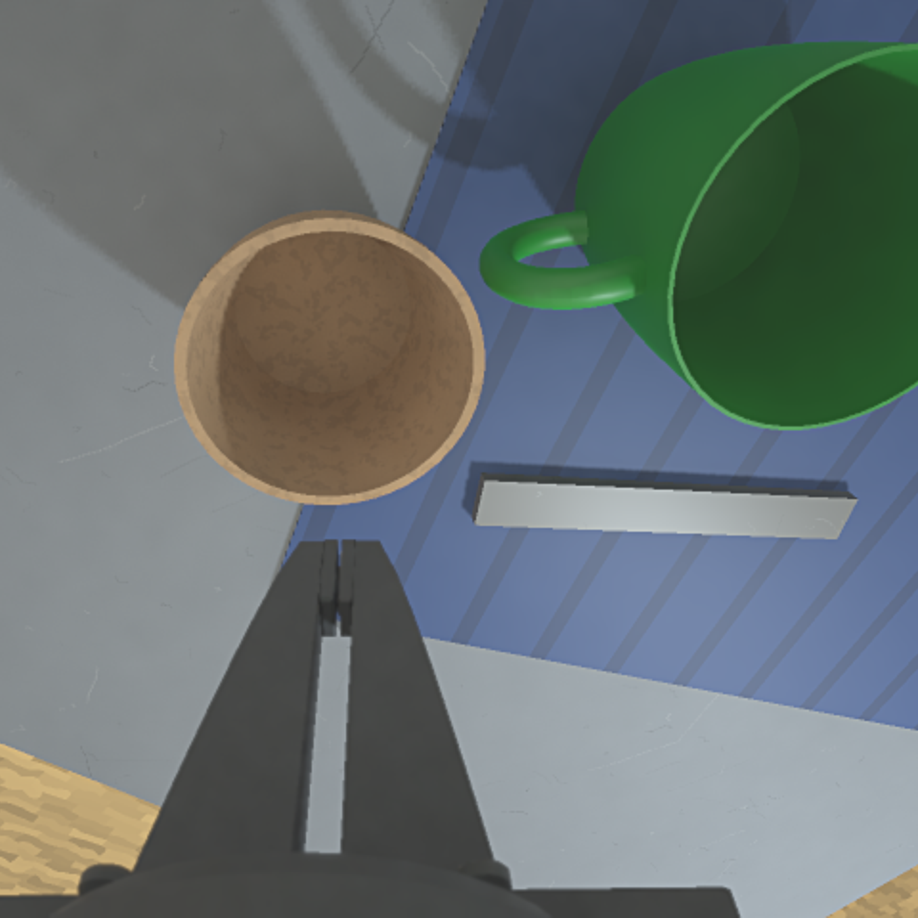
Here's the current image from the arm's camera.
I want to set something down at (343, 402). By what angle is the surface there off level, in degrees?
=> 74
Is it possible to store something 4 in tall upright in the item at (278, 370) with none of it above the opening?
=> Nope.
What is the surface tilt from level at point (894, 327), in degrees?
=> 89
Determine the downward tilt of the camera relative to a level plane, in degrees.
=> 57
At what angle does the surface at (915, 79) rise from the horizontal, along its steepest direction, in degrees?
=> 88
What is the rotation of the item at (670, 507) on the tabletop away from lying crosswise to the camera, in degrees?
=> 10
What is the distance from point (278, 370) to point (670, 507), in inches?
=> 7
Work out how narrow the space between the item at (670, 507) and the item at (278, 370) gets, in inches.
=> 2
